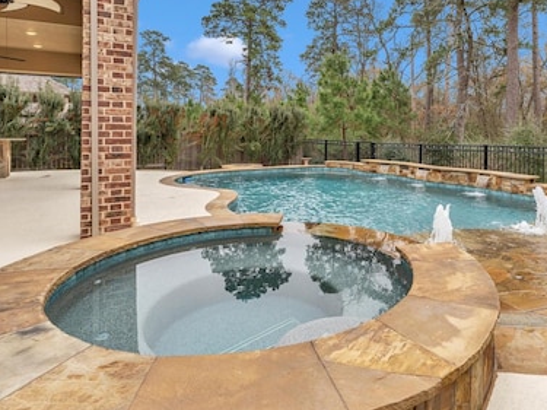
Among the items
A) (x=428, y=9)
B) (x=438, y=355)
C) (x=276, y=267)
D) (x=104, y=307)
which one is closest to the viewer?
(x=438, y=355)

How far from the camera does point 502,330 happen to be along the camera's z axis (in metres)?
2.12

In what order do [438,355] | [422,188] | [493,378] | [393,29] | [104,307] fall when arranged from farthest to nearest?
[393,29]
[422,188]
[104,307]
[493,378]
[438,355]

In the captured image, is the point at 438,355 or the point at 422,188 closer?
the point at 438,355

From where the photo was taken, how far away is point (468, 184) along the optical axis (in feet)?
25.6

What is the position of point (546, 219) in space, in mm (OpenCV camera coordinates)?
(3281, 191, 4479)

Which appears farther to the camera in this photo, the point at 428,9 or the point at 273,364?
the point at 428,9

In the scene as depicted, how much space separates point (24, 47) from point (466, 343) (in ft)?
38.6

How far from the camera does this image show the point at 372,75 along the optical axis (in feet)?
65.6

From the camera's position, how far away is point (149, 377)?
1417mm

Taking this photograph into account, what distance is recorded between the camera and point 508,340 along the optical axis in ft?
6.59

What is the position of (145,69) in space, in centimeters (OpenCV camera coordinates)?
(-824, -909, 2840)

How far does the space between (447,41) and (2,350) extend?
1457cm

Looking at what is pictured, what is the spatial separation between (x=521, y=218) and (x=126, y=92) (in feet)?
16.2

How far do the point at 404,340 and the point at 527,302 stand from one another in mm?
1446

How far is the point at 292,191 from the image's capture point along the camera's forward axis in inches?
323

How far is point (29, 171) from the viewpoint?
11.8 metres

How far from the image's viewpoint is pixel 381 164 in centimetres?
1047

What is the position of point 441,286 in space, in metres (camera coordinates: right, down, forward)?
(0.85, 0.41, 2.00)

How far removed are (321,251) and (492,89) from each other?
1443 centimetres

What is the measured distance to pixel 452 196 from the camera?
7.08 metres

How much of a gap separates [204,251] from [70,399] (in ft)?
7.04

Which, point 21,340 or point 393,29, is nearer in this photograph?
point 21,340
